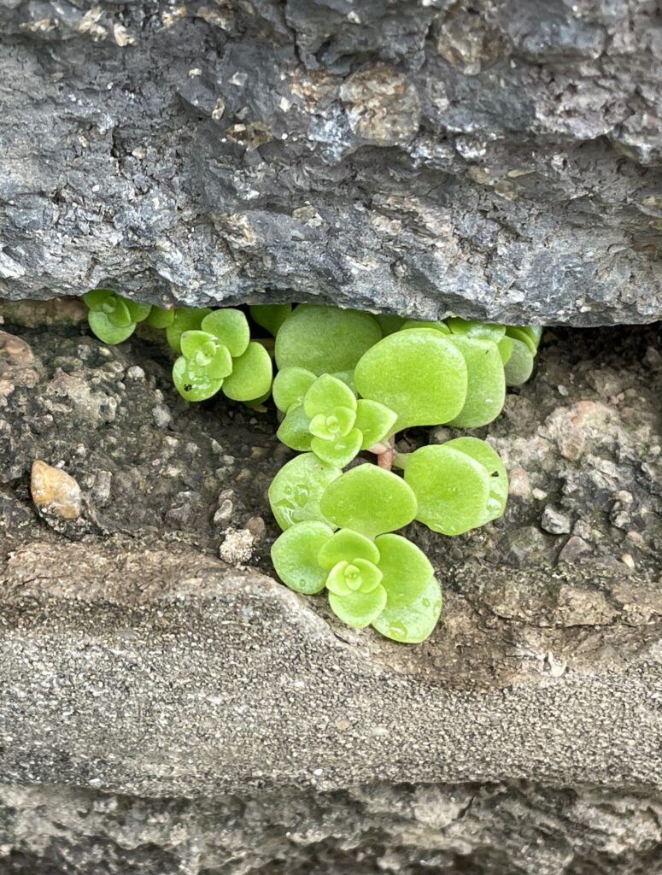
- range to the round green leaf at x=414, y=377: 22.8 cm
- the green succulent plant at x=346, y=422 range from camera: 22.7 cm
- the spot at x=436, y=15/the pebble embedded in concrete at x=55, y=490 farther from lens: the pebble embedded in concrete at x=55, y=490
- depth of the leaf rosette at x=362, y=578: 21.8 cm
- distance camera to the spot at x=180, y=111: 20.5 cm
